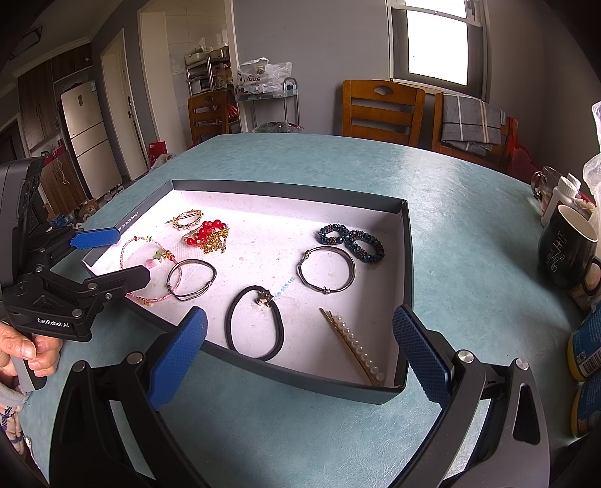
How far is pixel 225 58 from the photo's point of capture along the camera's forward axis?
5.802ft

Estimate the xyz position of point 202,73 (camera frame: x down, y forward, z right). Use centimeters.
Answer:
(-181.6, 176.8, -100.2)

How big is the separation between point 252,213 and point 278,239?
0.059m

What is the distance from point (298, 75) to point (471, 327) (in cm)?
136.0

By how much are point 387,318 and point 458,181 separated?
316 millimetres

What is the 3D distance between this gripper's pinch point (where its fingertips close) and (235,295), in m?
0.070

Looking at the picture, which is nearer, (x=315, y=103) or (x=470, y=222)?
(x=470, y=222)

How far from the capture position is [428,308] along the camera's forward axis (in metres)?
0.156

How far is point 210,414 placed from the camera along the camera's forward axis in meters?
0.108

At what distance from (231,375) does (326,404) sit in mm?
63

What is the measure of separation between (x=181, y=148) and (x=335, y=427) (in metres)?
2.672

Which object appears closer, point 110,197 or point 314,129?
point 314,129

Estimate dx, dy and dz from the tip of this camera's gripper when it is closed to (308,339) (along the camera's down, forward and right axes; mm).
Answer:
(26, 16, 6)

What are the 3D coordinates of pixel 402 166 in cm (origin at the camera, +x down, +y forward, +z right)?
(-13.9, 35.6, 18.2)

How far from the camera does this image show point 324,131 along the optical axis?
121.8 centimetres

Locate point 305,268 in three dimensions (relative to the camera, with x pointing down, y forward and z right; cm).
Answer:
(1.9, 19.4, 0.6)

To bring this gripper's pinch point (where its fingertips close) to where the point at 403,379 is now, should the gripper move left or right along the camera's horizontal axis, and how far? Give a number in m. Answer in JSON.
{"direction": "right", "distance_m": 0.047}

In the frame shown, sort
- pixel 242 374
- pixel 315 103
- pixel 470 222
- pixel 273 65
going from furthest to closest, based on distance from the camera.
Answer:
pixel 315 103 → pixel 273 65 → pixel 470 222 → pixel 242 374

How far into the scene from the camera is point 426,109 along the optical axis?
81.4 cm

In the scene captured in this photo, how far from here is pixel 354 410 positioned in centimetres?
10.8

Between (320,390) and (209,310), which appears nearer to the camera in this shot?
(320,390)

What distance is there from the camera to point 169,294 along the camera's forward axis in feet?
0.585

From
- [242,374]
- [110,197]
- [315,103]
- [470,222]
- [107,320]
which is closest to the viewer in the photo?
[242,374]

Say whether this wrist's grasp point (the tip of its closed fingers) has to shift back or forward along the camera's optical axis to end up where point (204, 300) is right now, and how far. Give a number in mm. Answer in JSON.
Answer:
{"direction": "forward", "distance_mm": 45}

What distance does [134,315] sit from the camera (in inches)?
6.47

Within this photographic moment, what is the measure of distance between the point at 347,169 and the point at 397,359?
1.007 ft

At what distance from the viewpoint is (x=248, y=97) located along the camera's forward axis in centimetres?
104.1
